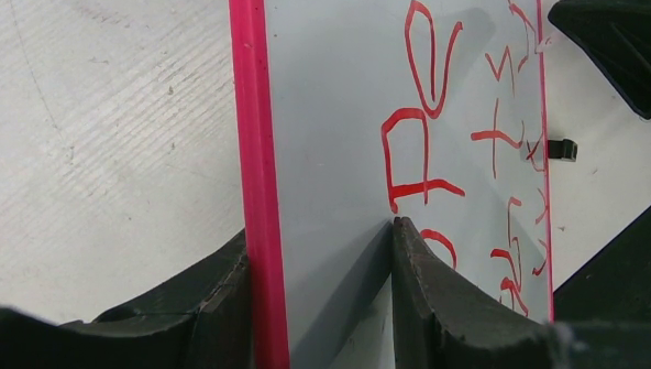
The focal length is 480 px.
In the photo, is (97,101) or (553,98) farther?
(553,98)

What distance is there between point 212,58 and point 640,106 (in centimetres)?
24.5

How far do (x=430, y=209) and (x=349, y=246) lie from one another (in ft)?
0.176

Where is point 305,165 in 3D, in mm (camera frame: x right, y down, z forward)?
(-5, -4, 111)

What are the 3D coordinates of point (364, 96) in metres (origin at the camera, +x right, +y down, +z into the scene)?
(0.011, -0.024, 0.131)

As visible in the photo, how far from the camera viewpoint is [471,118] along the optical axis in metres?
0.201

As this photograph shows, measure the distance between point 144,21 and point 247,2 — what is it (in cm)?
21.8

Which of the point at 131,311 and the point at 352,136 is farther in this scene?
the point at 352,136

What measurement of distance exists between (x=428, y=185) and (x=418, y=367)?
10.1 cm

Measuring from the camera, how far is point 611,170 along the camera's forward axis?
13.94 inches

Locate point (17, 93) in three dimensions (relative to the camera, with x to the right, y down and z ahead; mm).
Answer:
(-177, -53, 279)

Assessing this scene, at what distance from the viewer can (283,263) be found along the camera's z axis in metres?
0.106

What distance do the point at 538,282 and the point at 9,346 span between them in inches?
12.74

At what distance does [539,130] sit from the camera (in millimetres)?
303

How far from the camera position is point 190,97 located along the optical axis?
29.5 centimetres

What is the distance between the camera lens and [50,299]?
0.982 ft

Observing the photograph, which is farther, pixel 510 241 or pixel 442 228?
pixel 510 241

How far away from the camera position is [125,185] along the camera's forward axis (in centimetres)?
29.6

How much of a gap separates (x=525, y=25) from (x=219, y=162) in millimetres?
203

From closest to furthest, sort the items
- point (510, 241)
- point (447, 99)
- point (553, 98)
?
point (447, 99)
point (510, 241)
point (553, 98)

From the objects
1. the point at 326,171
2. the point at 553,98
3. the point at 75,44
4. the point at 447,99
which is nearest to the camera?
the point at 326,171

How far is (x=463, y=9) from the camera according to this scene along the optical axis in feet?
0.626

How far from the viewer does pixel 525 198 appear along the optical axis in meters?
0.279
